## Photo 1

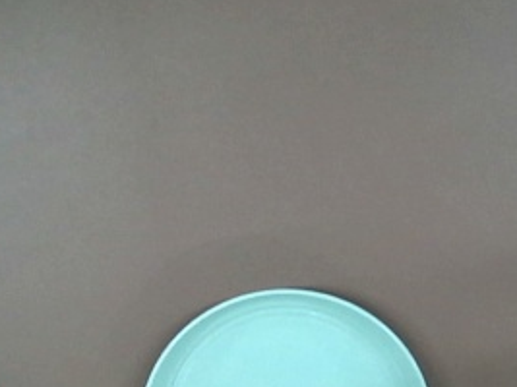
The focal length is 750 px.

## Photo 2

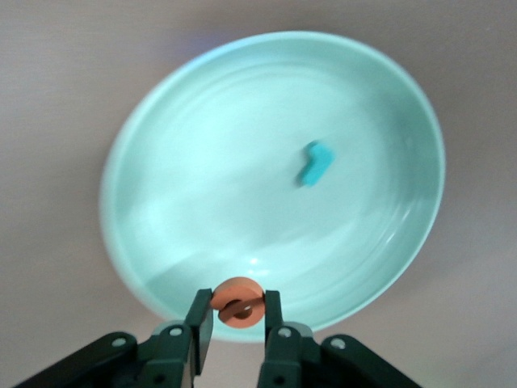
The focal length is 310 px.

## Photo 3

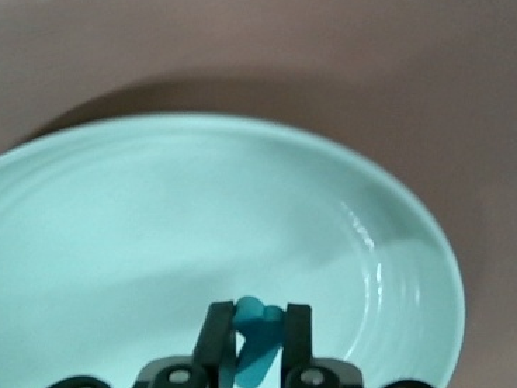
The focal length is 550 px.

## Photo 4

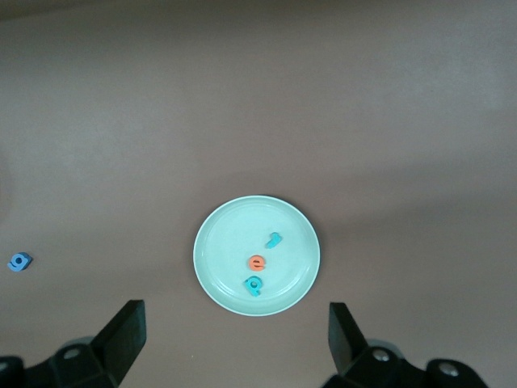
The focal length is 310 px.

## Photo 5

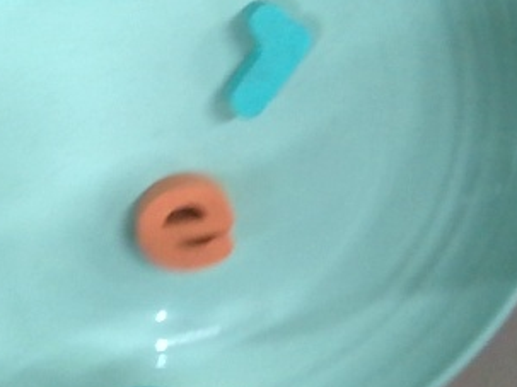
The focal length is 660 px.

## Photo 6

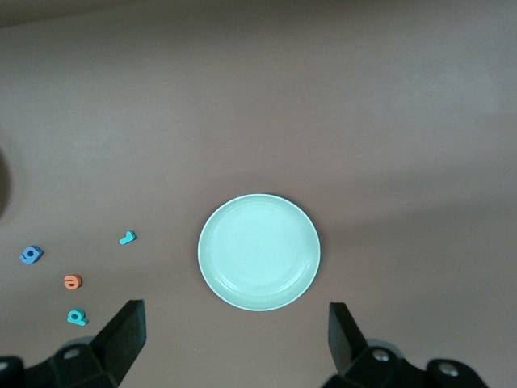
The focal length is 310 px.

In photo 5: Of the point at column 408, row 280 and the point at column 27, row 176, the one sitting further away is the point at column 408, row 280.
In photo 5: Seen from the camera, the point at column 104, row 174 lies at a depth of 0.164 m.
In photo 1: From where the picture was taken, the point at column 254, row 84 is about 0.508 m away.
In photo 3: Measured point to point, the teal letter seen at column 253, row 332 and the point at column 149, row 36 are 0.088 m apart.
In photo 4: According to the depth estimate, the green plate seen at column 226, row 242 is 0.505 m from the camera.
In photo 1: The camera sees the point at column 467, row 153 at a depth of 0.502 m.
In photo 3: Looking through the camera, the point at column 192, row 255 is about 0.193 m away.
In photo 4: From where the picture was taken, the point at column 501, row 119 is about 0.478 m away.
